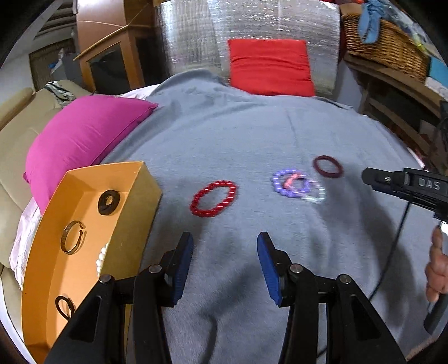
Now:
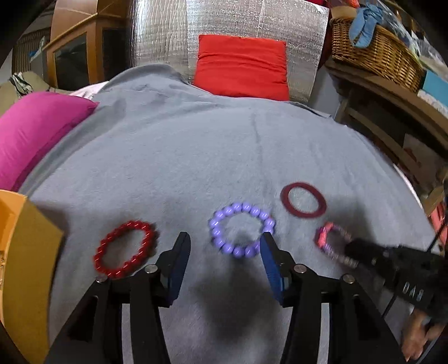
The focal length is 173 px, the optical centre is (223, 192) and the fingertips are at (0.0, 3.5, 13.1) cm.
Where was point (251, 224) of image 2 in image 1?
[297, 179]
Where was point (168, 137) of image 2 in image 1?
[225, 130]
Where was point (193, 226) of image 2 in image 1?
[260, 181]
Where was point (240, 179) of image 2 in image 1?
[285, 155]
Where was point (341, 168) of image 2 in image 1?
[356, 148]
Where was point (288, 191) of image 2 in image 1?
[317, 161]
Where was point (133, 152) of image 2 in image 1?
[202, 141]
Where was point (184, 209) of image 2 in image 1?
[252, 173]
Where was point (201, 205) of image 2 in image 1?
[262, 170]
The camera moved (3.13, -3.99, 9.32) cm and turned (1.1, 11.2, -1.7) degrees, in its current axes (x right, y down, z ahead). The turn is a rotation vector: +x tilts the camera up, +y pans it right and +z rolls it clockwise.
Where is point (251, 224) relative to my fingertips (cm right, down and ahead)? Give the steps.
Same point in image 1: (297, 179)
Lens distortion: small
Corrected for the turn = (297, 179) rotated by (-1.1, -11.2, 1.7) degrees = (260, 185)
Disparity in y = 185 − 224 = -39 px
Pixels from centre = 185 − 192 = -7 px
Depth = (focal length × move down − pixels from centre × move ahead) / disparity = (173 × (-3.99) − (-7) × 9.32) / (-39) = (-690.27 − (-65.24)) / (-39) = -625.03 / (-39) = 16.0 cm
Right of the camera = (x − centre x) × depth / focal length = (251 − 223) × 16.0 / 173 = 2.6 cm
Down from the camera = (y − centre y) × depth / focal length = (224 − 192) × 16.0 / 173 = 3.0 cm
From the fingertips = (right, down, depth) − fingertips = (2.6, 3.0, 16.0) − (0.0, 3.5, 13.1) = (2.6, -0.5, 2.9) cm
Would the fingertips close on that exact spot? no
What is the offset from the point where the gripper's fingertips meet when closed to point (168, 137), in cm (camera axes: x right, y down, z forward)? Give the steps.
Same point in image 1: (225, 130)
Lens distortion: too large to triangulate
Depth ≈ 25.8 cm
Right of the camera ≈ -8.8 cm
Down from the camera ≈ -8.9 cm
From the fingertips = (right, down, depth) − fingertips = (-8.8, -8.9, 25.8) − (0.0, 3.5, 13.1) = (-8.8, -12.4, 12.7) cm
Would the fingertips close on that exact spot? no
